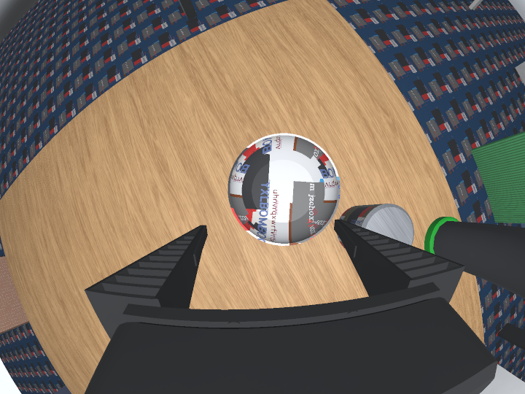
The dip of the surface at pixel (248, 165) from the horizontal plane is 52°.
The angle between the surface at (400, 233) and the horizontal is 0°.
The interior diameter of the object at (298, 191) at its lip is 0.15 m.
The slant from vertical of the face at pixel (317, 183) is 51°.
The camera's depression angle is 86°.
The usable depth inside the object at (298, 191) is 0.04 m.
